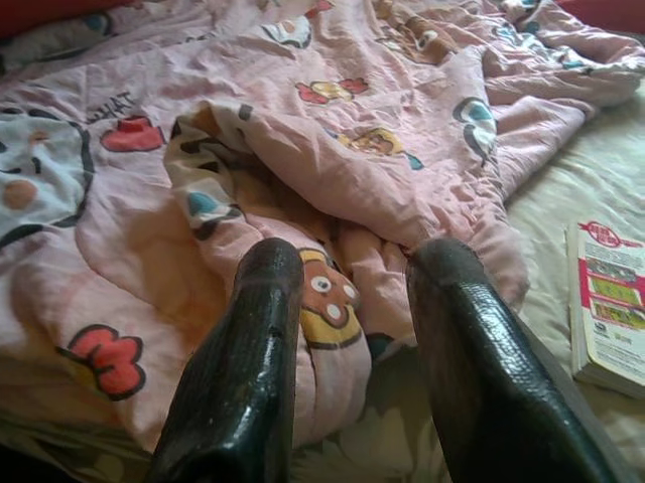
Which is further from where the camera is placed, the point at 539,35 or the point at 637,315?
the point at 539,35

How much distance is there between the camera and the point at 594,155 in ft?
1.97

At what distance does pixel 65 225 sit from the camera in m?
0.33

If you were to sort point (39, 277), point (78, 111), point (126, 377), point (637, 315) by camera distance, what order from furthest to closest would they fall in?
point (78, 111) → point (637, 315) → point (39, 277) → point (126, 377)

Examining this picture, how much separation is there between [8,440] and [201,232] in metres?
0.27

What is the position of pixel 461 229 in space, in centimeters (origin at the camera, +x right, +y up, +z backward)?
(10.0, 1.1, -29.7)

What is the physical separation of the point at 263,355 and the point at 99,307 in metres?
0.26

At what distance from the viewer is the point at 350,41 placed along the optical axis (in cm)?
70.3

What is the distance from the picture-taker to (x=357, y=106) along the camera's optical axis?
514 mm

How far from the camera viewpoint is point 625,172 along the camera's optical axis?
0.57 metres

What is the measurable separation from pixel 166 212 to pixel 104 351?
5.47 inches

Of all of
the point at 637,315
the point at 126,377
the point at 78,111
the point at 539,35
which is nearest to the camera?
the point at 126,377

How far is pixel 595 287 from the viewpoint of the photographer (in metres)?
0.37

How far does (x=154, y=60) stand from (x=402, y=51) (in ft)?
1.57

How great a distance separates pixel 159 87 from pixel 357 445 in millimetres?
455

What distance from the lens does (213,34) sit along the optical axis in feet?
2.10

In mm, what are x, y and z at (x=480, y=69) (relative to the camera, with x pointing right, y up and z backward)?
(217, 245, -558)

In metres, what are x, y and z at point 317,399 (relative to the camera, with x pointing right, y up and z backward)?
(-0.004, -0.081, -0.211)

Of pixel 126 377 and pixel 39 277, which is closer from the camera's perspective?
pixel 126 377

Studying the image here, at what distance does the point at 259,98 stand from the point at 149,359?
0.41 metres

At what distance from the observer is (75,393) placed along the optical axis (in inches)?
10.76

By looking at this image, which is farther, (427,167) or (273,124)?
(427,167)

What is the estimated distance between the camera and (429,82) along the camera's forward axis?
0.57 m
